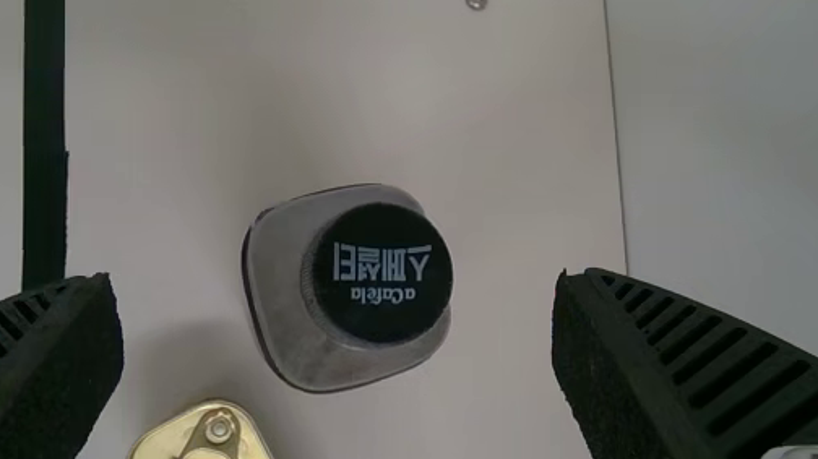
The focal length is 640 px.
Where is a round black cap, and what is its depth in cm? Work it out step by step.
Location: (378, 265)
Opposite edges: (312, 273), (452, 273)
Apparent span = 452 - 312 = 140 px
Real span ≈ 3.8 cm
Distance = focal length * real span / apparent span = 640 * 3.8 / 140 = 17.4 cm
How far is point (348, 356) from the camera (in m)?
0.19
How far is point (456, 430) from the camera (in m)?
0.34
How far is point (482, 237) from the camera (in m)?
0.35
